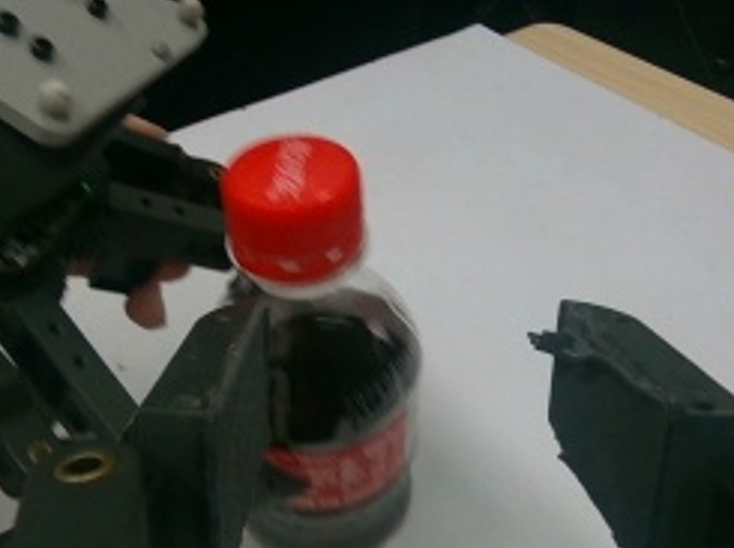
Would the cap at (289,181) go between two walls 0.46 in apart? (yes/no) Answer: no
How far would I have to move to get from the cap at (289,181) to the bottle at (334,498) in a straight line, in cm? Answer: 8.7 cm
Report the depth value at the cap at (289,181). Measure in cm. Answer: 13.8 cm
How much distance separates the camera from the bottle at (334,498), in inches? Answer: 6.9 in
